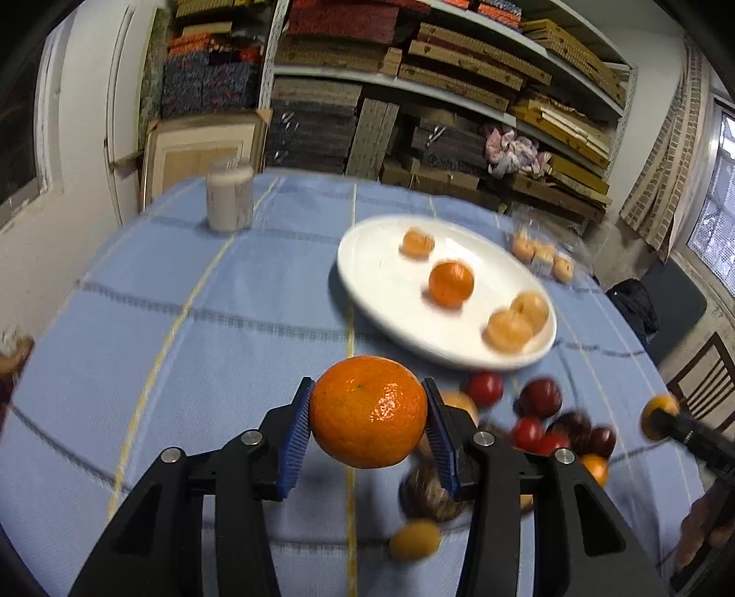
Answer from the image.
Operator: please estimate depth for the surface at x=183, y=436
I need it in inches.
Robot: The surface at x=183, y=436 sits about 5.8 in away.
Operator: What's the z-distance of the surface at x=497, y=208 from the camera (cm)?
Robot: Around 131.3 cm.
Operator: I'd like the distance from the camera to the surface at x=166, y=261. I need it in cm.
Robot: The depth is 26.4 cm.
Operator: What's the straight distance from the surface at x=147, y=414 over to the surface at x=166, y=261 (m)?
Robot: It's about 0.193 m.
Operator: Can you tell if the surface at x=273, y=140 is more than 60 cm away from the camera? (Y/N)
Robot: Y
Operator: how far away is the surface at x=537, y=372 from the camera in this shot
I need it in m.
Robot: About 0.258 m.
